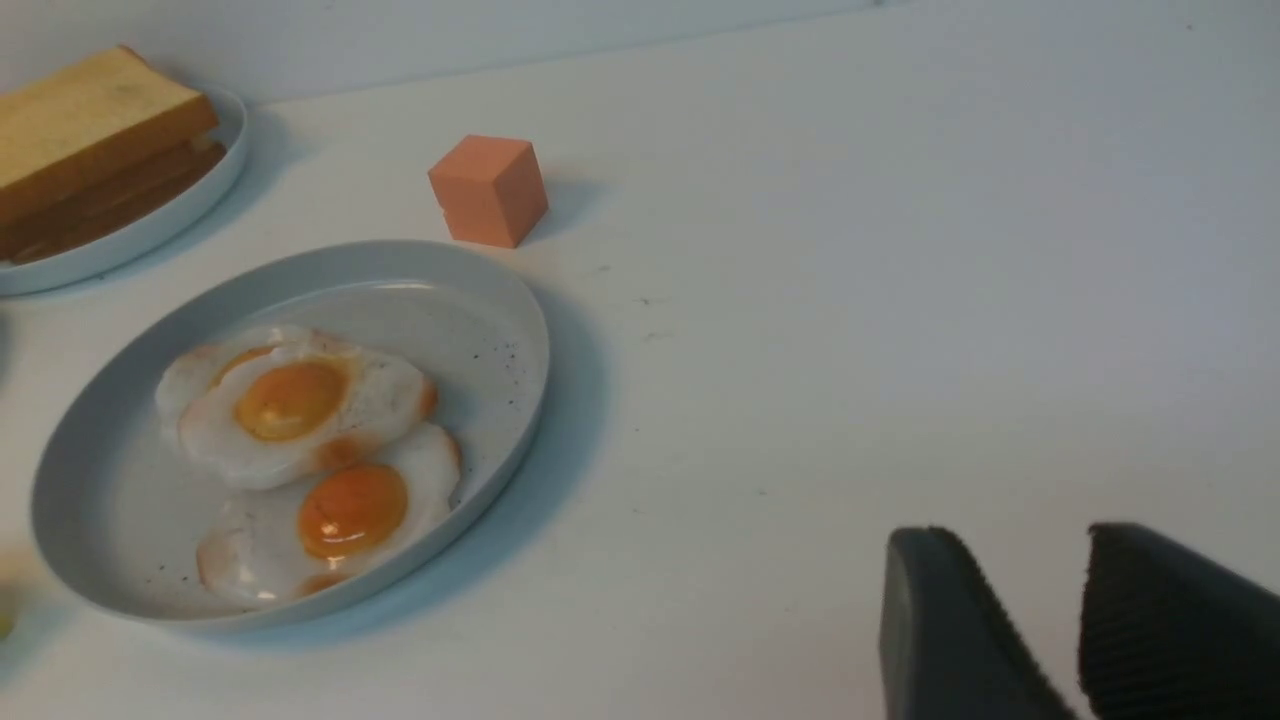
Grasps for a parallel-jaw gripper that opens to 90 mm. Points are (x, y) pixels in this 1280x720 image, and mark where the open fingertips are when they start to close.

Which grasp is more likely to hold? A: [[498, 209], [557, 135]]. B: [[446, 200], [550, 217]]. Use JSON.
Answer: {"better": "B", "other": "finger_hits_object"}

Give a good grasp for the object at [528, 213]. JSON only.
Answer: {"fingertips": [[429, 205], [574, 203]]}

